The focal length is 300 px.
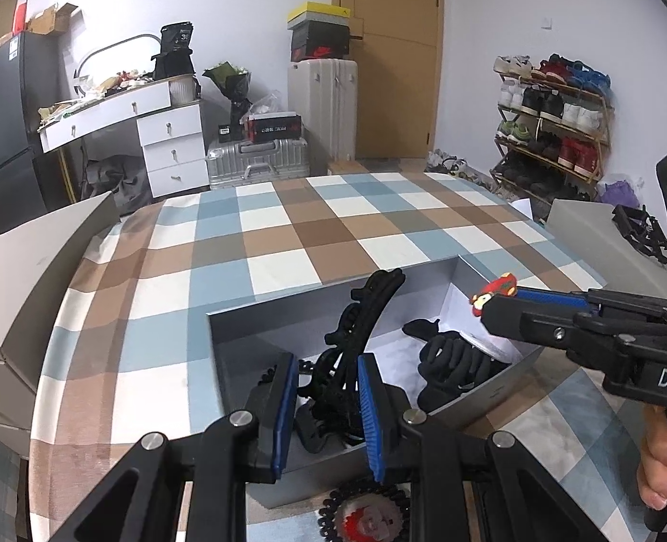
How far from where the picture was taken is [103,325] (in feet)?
0.712

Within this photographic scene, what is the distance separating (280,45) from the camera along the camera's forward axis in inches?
56.92

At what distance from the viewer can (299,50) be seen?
1.350 metres

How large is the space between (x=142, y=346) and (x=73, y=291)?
0.490ft

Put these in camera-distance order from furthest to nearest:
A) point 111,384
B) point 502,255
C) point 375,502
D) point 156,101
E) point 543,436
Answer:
point 156,101 > point 502,255 > point 111,384 > point 543,436 > point 375,502

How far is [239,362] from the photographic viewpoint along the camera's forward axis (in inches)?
6.96

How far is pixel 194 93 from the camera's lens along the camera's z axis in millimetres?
1226

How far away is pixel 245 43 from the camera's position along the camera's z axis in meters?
1.370

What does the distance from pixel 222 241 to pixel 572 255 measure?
520 millimetres

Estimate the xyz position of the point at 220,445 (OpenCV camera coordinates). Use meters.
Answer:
(-0.029, 0.045, 0.062)

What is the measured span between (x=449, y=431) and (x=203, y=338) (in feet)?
0.671

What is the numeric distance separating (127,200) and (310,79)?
4.028 ft

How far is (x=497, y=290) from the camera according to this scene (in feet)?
0.423

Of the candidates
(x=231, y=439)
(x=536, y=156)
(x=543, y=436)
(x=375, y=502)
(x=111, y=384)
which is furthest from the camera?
(x=536, y=156)

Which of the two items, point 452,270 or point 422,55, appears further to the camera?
point 422,55

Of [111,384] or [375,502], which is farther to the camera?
[111,384]

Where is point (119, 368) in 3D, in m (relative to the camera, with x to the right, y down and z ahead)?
(-0.174, 0.076, 0.183)

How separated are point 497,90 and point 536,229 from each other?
5.641 ft

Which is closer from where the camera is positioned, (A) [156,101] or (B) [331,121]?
(A) [156,101]

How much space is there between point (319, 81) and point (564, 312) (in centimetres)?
155.9

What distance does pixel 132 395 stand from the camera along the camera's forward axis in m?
0.166

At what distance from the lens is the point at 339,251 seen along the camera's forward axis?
32.7cm

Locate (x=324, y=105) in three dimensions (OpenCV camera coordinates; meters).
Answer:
(-0.043, -0.871, 1.370)
